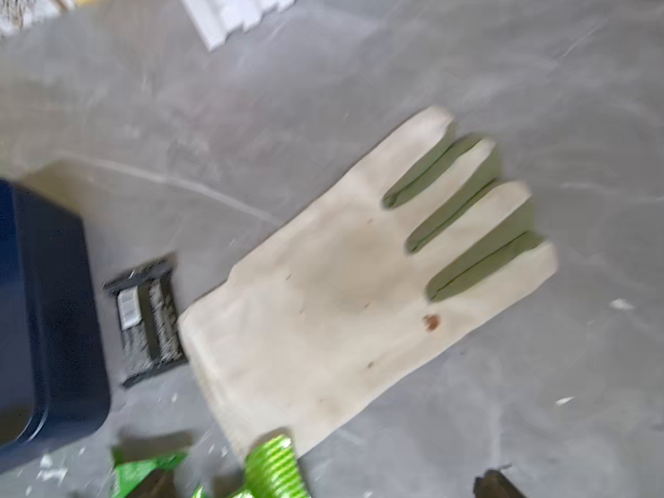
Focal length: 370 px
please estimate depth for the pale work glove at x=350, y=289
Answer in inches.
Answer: 10.0
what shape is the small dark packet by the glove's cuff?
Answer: Roughly rectangular and flat
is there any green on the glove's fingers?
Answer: Yes, between the fingers.
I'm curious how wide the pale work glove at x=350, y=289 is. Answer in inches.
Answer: 5.1
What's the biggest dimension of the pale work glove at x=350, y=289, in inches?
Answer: 9.9
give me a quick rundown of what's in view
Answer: A cream glove with green between the fingers lies flat on a scuffed grey surface, with a few brownish spots on it. To its left are a small dark packet with a white label and part of a navy blue container. Shiny green pieces show at the bottom edge, and part of a white object is at the top.
